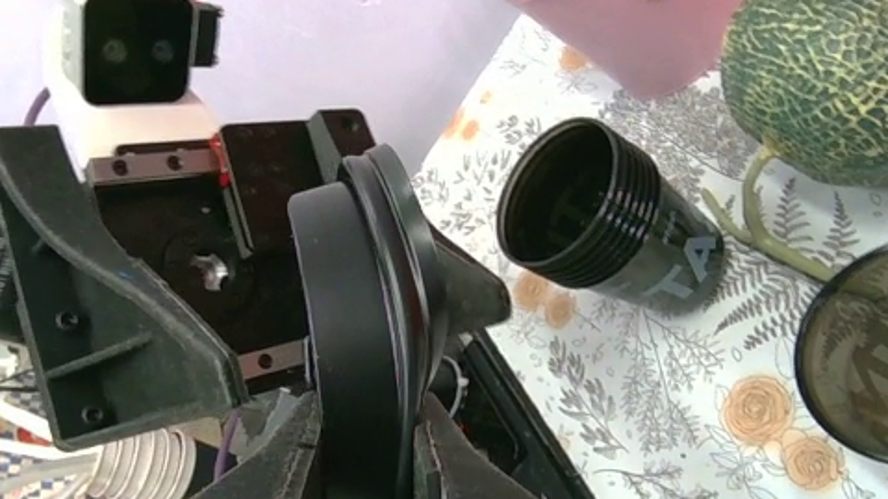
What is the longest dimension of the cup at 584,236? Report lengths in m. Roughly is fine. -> 0.14
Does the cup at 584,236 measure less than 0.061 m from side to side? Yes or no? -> No
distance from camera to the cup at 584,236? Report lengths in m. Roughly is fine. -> 0.37
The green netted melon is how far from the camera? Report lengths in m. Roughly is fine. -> 0.30
